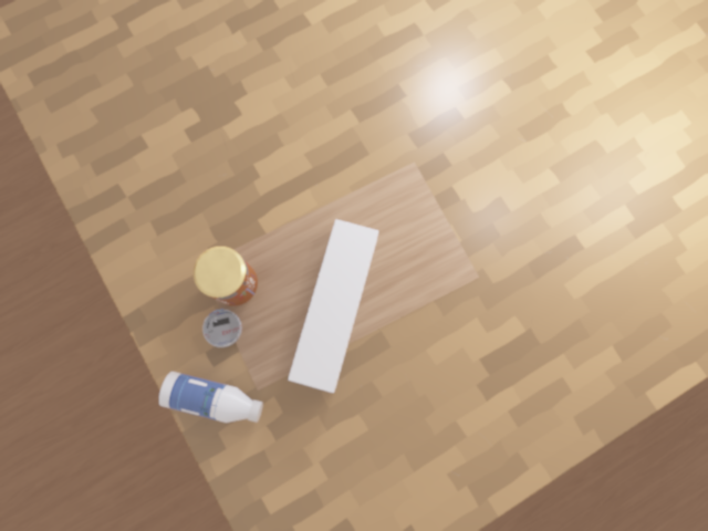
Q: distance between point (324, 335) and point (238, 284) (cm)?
About 14.7 centimetres
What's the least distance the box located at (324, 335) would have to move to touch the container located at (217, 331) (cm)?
About 9.7 centimetres
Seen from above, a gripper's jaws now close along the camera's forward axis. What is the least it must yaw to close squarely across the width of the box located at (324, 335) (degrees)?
About 74°
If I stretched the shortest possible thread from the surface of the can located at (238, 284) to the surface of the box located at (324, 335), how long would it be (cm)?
About 9.7 centimetres
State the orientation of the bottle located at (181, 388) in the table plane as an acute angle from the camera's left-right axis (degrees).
About 14°
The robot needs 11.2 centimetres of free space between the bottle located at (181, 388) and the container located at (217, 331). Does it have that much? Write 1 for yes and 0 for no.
0
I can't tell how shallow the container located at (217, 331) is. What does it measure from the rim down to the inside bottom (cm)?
About 1.9 centimetres
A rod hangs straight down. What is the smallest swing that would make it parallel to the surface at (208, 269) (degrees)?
About 90°
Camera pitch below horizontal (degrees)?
About 79°
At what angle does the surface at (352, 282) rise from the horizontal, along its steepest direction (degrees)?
About 0°
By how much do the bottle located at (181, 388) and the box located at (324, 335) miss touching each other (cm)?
About 5.3 centimetres
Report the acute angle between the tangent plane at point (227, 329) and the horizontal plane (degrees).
About 0°
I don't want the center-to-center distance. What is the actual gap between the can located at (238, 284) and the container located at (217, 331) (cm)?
About 0.9 centimetres
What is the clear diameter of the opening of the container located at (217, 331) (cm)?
About 5.6 centimetres
